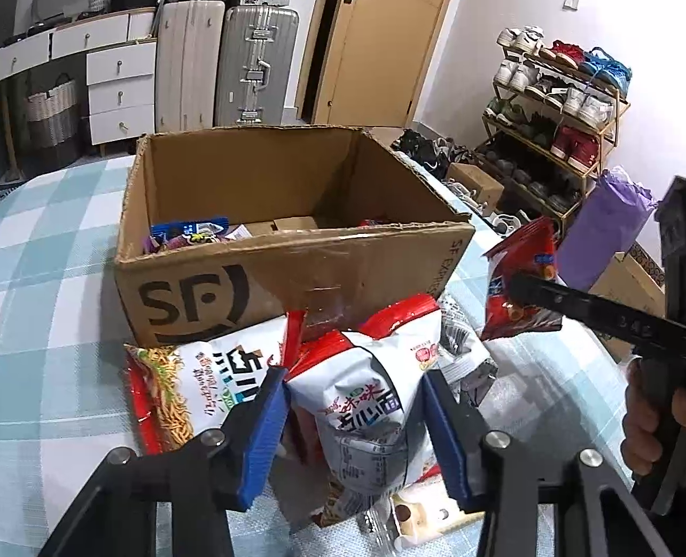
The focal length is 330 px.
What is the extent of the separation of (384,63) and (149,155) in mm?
2320

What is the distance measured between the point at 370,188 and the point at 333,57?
2.021m

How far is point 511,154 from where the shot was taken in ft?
5.328

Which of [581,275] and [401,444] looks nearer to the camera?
[401,444]

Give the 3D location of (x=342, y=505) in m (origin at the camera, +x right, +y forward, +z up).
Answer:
(-0.001, 0.119, -0.099)

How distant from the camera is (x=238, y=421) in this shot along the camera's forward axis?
83 millimetres

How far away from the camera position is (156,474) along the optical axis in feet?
0.200

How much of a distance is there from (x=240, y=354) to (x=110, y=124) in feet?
6.087

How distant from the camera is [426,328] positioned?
0.153 metres

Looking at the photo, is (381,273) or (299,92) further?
(299,92)

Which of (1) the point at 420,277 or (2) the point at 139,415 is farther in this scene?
(1) the point at 420,277

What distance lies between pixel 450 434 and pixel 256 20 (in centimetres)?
183.7

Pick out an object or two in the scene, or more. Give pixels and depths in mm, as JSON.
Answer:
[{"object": "purple bag", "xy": [606, 234], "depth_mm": 1119}, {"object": "small biscuit packet", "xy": [430, 517], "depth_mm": 157}, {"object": "shoe rack", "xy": [553, 116], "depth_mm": 1363}, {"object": "open cardboard box", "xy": [286, 276], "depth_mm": 172}, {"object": "white-and-red snack bag", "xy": [366, 399], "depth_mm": 112}, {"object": "noodle bag", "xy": [189, 389], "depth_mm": 150}]

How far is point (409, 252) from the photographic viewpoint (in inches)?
7.84

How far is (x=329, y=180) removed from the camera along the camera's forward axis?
0.346 meters

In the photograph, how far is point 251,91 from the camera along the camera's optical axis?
1509mm

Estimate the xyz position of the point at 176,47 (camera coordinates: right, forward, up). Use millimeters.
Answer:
(-836, 1178, 1148)

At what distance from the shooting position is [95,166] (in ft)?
1.322
